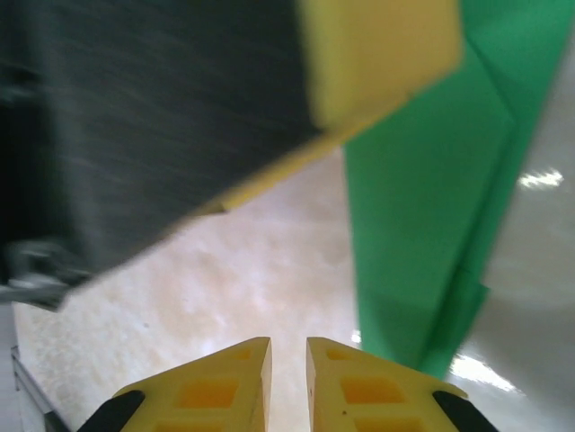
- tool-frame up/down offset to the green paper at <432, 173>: Up 4.1 cm.
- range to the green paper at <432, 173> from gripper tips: 6.3 cm.
